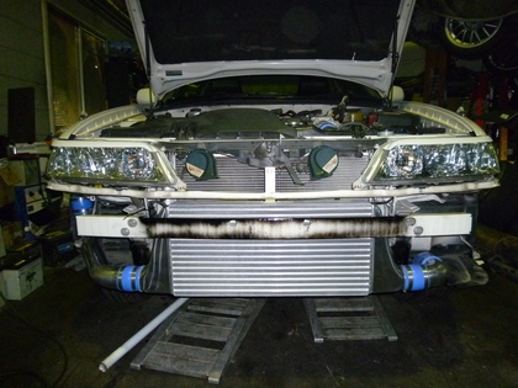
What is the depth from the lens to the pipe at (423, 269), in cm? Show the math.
Opposite edges: (401, 272), (446, 272)
True size across the line of sight ≈ 14.7 cm
Size in pixels = 446 - 401 = 45 px
Focal length ≈ 360 px
Distance = focal length * true size / size in pixels = 360 * 14.7 / 45 = 117.6 cm
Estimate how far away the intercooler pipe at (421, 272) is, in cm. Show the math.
Opposite edges: (401, 271), (447, 271)
True size across the line of sight ≈ 14.9 cm
Size in pixels = 447 - 401 = 46 px
Distance = focal length * true size / size in pixels = 360 * 14.9 / 46 = 116.6 cm
